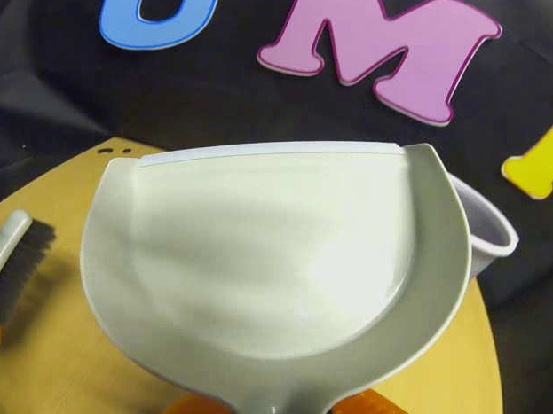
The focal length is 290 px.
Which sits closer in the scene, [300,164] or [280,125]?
[300,164]

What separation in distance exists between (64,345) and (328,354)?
333 millimetres

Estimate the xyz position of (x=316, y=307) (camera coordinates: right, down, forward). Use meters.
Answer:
(0.020, 0.057, 0.133)

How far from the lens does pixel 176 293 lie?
136mm

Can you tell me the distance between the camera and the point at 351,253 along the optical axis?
0.468 ft

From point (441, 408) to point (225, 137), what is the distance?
0.71 meters

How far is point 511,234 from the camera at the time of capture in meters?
0.26

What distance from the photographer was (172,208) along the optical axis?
0.15 m

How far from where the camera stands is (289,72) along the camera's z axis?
458mm

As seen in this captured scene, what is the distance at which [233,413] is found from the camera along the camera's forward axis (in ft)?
0.26

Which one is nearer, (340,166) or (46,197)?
(340,166)

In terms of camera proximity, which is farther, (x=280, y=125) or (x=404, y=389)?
(x=280, y=125)

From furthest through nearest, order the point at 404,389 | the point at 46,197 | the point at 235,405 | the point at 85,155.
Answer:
the point at 85,155 → the point at 46,197 → the point at 404,389 → the point at 235,405

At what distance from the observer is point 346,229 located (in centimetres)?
14.7

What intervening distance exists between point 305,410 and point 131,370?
275 mm

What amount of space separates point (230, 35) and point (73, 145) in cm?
56.3

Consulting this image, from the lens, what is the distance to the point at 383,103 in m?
0.45

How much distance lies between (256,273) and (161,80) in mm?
594

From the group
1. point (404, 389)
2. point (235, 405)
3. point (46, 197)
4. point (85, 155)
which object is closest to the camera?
point (235, 405)

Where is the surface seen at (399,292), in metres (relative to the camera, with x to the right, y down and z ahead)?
(0.065, 0.050, 0.133)

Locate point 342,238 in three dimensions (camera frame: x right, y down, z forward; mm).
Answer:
(35, 18, 146)

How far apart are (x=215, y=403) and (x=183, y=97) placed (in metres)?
0.62

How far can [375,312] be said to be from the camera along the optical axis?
130mm
